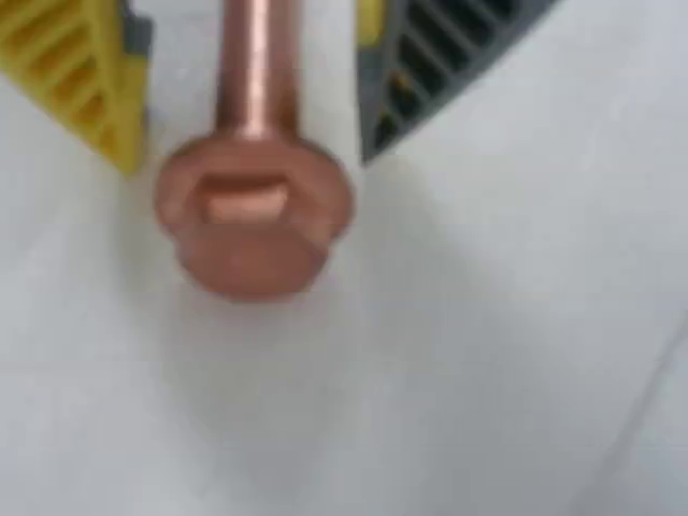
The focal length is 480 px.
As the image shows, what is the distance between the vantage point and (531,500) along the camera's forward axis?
161 mm

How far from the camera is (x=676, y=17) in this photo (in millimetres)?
108

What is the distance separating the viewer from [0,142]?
12.8 cm

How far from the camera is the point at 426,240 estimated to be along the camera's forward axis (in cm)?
13.1

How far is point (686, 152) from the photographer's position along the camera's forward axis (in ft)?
0.388

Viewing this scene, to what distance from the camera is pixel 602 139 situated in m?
0.119

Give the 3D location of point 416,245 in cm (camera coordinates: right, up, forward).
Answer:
(2.0, 0.3, 13.2)

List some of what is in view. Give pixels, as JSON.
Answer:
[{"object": "copper bolt", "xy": [256, 216]}]

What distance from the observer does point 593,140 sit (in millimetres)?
119

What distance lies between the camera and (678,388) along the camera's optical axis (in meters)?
0.144
